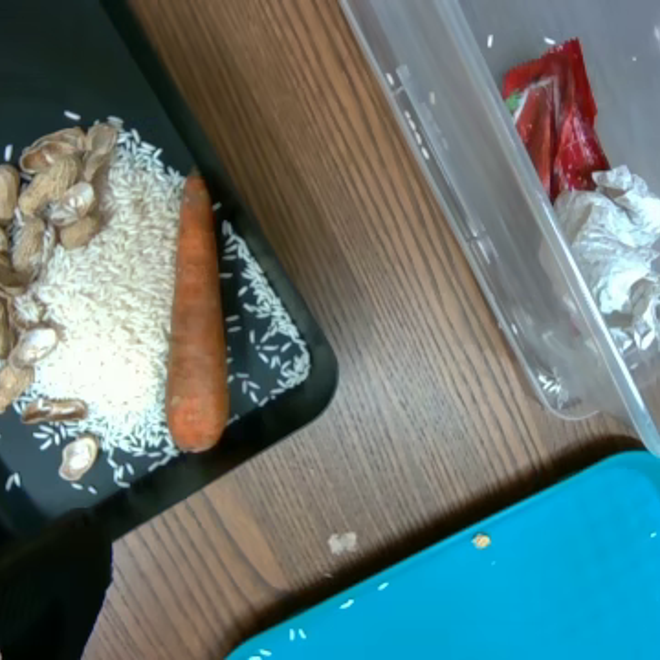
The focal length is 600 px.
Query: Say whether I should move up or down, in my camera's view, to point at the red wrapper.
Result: up
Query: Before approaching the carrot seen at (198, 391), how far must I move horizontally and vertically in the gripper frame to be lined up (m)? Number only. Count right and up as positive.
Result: -0.087, -0.067
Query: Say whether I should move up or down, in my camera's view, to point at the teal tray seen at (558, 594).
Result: down
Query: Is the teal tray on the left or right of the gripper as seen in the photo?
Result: right
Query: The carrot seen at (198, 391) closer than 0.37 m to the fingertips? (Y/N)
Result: Y
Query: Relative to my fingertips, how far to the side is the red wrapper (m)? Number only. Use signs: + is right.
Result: 0.073
